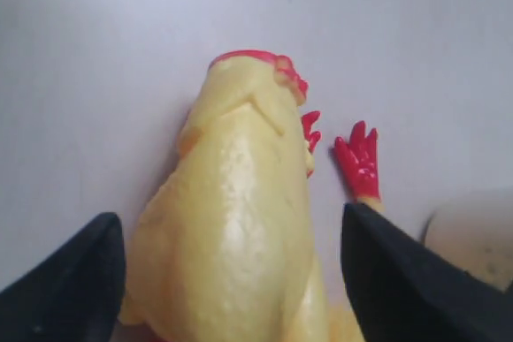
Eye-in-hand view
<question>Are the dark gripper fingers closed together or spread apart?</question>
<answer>The dark gripper fingers are spread apart.</answer>
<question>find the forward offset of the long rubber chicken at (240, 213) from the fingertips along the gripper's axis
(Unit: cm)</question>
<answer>About 1.1 centimetres.</answer>
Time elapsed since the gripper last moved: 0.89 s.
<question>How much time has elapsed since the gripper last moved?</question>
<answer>The time elapsed since the gripper last moved is 0.89 s.</answer>
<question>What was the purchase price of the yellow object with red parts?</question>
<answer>Cannot be determined from the photo.</answer>
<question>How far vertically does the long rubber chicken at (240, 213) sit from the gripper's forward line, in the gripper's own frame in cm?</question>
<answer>Up 0.3 centimetres.</answer>
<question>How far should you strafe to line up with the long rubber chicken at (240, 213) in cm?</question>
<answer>Right 0.2 centimetres.</answer>
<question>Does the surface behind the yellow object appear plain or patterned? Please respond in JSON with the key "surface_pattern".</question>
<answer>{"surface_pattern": "plain"}</answer>
